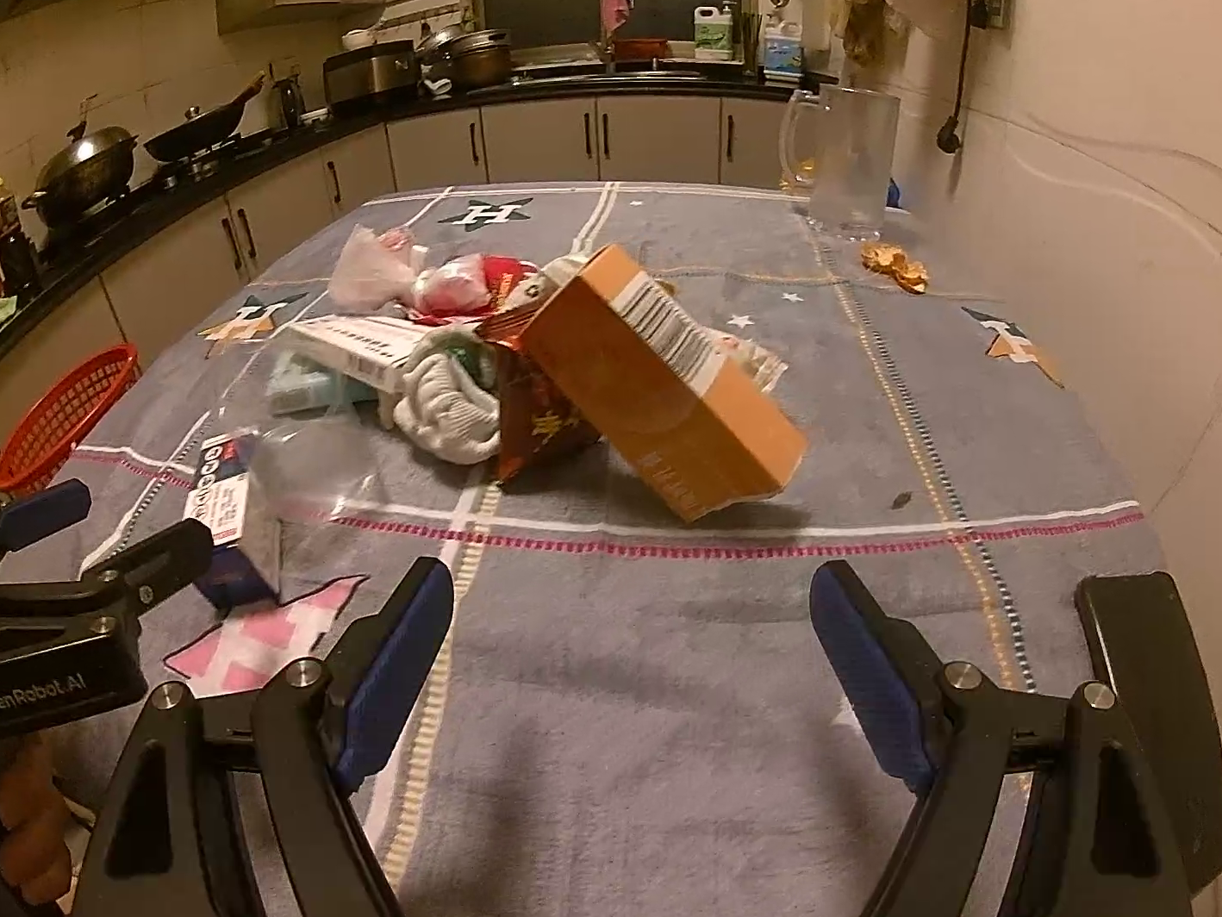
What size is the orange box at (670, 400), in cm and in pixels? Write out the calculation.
Physical span ≈ 10.0 cm
Edge pixels: (561, 288), (763, 497)
Span in pixels = √((763 - 561)² + (497 - 288)²) = 291 px
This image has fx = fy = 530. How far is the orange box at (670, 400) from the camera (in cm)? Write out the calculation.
Depth = focal length · physical span / span in pixels = 530 · 10.0 / 291 = 18.2 cm
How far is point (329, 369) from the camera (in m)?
0.255
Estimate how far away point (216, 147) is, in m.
0.970
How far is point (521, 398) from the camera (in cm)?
20.3
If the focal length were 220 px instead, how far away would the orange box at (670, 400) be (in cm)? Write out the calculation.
Depth = focal length · physical span / span in pixels = 220 · 10.0 / 291 = 7.6 cm
